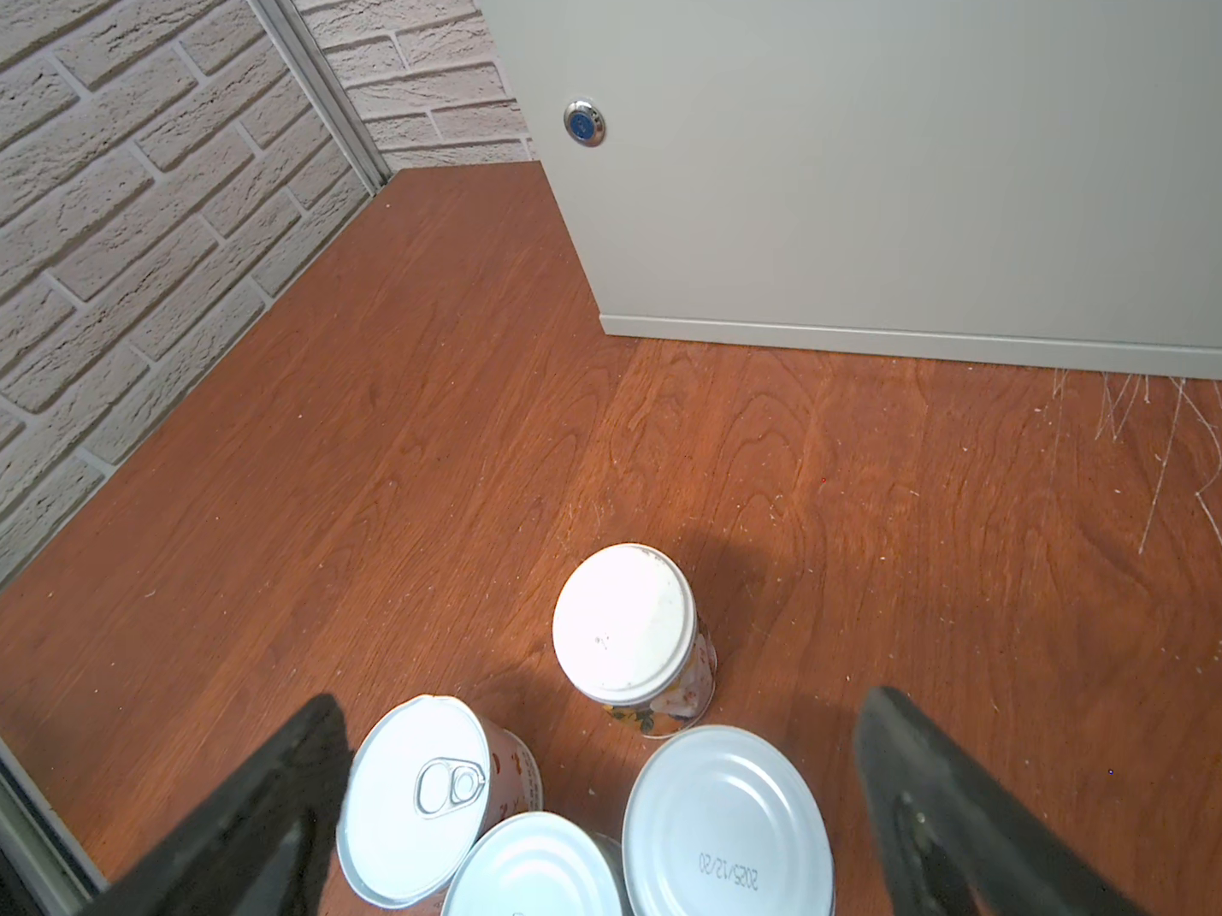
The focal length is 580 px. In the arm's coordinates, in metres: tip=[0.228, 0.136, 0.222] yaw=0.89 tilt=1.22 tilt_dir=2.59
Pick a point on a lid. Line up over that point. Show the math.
Lid: at (729, 852)
Going straight down, the gripper lands at: (733, 840)
Error right in the image ≈ -0.002 m
Error up in the image ≈ -0.003 m
Image right, in the arm's axes = (cos(yaw), sin(yaw)) = (cos(0.89), sin(0.89)) = (0.629, 0.777)
Image up, in the arm's axes = (-sin(yaw), cos(yaw)) = (-0.777, 0.629)
Move = error right · image right + error up · image up = -0.002 · (0.629, 0.777) + (-0.003) · (-0.777, 0.629) = (0.001, -0.003) m
Goal = tip + move = (0.228, 0.136) + (0.001, -0.003) = (0.229, 0.133) m
Length of the move = √(0.001² + (-0.003)²) = 0.003 m
Lined up to begin with (within 0.02 m)? 0.003 < 0.02, so yes
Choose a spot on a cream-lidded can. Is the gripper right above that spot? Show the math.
Cream-lidded can: at (443, 774)
Going straight down, the gripper lands at: (733, 840)
Error right in the image ≈ -0.124 m
Error up in the image ≈ 0.027 m
Image right, in the arm's axes = (cos(yaw), sin(yaw)) = (cos(0.89), sin(0.89)) = (0.629, 0.777)
Image up, in the arm's axes = (-sin(yaw), cos(yaw)) = (-0.777, 0.629)
Move = error right · image right + error up · image up = -0.124 · (0.629, 0.777) + 0.027 · (-0.777, 0.629) = (-0.099, -0.079) m
Goal = tip + move = (0.228, 0.136) + (-0.099, -0.079) = (0.129, 0.057) m
Length of the move = √((-0.099)² + (-0.079)²) = 0.127 m
Lined up (within 0.02 m)? 0.127 ≥ 0.02, so no
